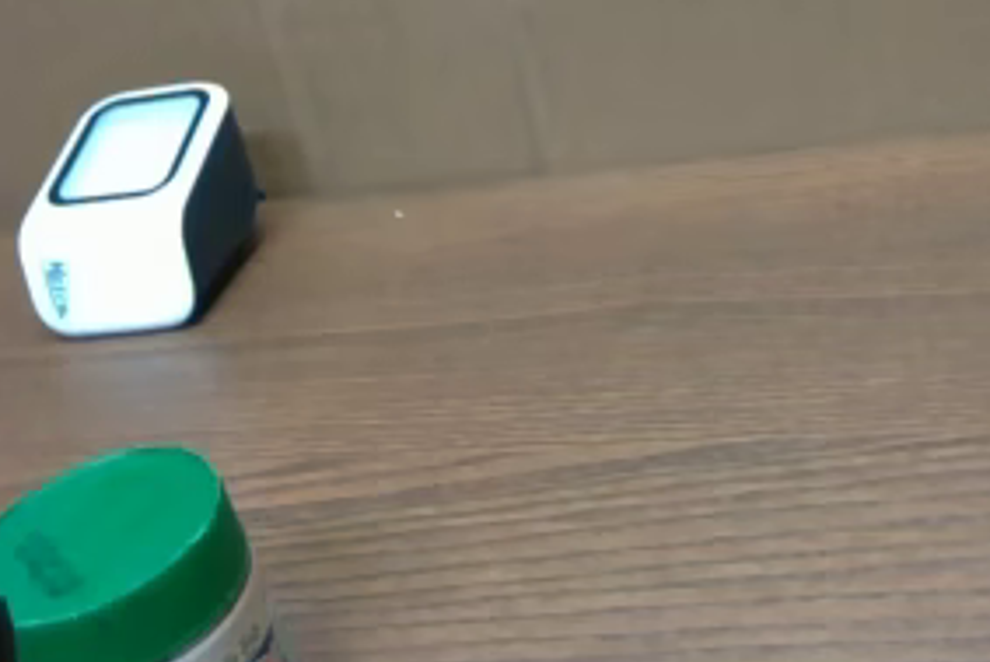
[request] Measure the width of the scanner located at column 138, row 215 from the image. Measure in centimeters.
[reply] 12.7 centimeters.
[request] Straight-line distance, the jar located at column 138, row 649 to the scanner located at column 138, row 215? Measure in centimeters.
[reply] 32.0 centimeters.
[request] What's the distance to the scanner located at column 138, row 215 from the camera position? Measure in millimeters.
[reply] 549 millimeters.
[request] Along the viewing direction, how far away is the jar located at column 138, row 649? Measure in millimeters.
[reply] 268 millimeters.
